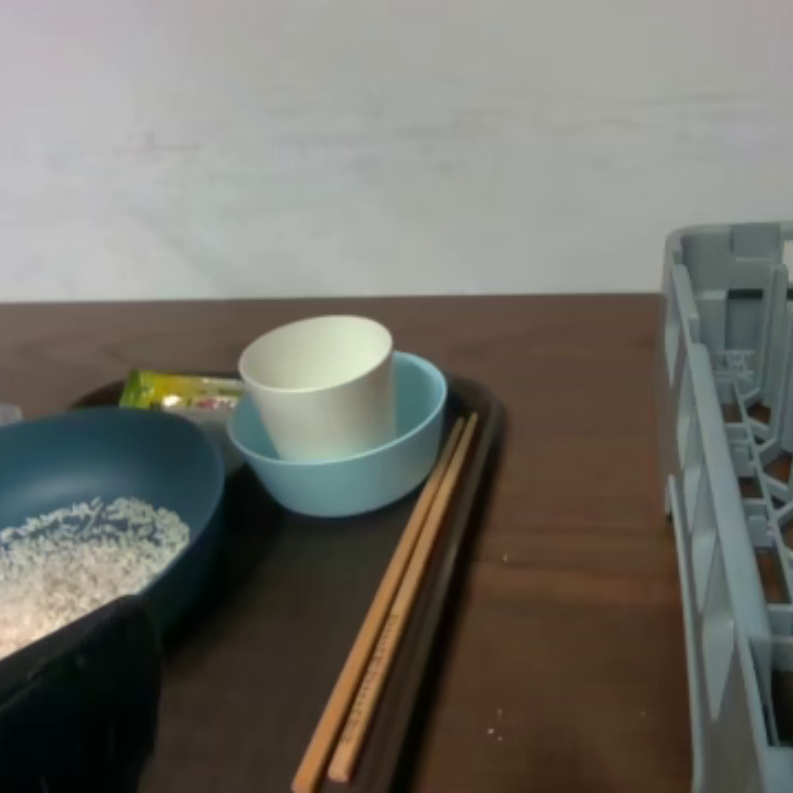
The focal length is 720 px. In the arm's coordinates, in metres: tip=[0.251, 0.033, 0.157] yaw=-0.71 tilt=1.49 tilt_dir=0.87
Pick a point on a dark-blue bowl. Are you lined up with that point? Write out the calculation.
Dark-blue bowl: pixel (34, 465)
Spot straight below the gripper: below the image
Error right in the image ≈ -0.278 m
Error up in the image ≈ 0.259 m
Image right, in the arm's axes = (cos(yaw), sin(yaw)) = (cos(-0.71), sin(-0.71)) = (0.758, -0.652)
Image up, in the arm's axes = (-sin(yaw), cos(yaw)) = (0.652, 0.758)
Move = error right × image right + error up × image up = -0.278 × (0.758, -0.652) + 0.259 × (0.652, 0.758) = (-0.042, 0.378) m
Goal = tip + move = (0.251, 0.033) + (-0.042, 0.378) = (0.209, 0.411) m
Distance to move = √((-0.042)² + 0.378²) = 0.380 m
Lined up (within 0.02 m)? 0.380 ≥ 0.02, so no
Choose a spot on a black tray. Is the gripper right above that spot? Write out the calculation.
Black tray: pixel (258, 642)
Spot straight below the gripper: below the image
Error right in the image ≈ -0.125 m
Error up in the image ≈ 0.153 m
Image right, in the arm's axes = (cos(yaw), sin(yaw)) = (cos(-0.71), sin(-0.71)) = (0.758, -0.652)
Image up, in the arm's axes = (-sin(yaw), cos(yaw)) = (0.652, 0.758)
Move = error right × image right + error up × image up = -0.125 × (0.758, -0.652) + 0.153 × (0.652, 0.758) = (0.005, 0.197) m
Goal = tip + move = (0.251, 0.033) + (0.005, 0.197) = (0.256, 0.230) m
Distance to move = √(0.005² + 0.197²) = 0.197 m
Lined up (within 0.02 m)? 0.197 ≥ 0.02, so no
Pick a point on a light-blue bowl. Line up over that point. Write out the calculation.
Light-blue bowl: pixel (327, 487)
Spot straight below the gripper: below the image
Error right in the image ≈ -0.102 m
Error up in the image ≈ 0.222 m
Image right, in the arm's axes = (cos(yaw), sin(yaw)) = (cos(-0.71), sin(-0.71)) = (0.758, -0.652)
Image up, in the arm's axes = (-sin(yaw), cos(yaw)) = (0.652, 0.758)
Move = error right × image right + error up × image up = -0.102 × (0.758, -0.652) + 0.222 × (0.652, 0.758) = (0.067, 0.235) m
Goal = tip + move = (0.251, 0.033) + (0.067, 0.235) = (0.318, 0.268) m
Distance to move = √(0.067² + 0.235²) = 0.244 m
Lined up already (within 0.02 m)? 0.244 ≥ 0.02, so no
